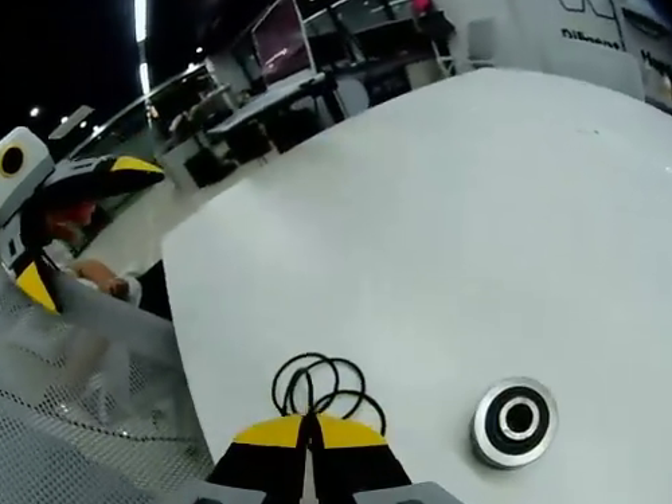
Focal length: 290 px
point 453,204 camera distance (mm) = 237
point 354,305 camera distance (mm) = 189
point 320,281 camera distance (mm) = 218
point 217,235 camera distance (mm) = 352
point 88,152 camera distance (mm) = 3415
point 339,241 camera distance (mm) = 250
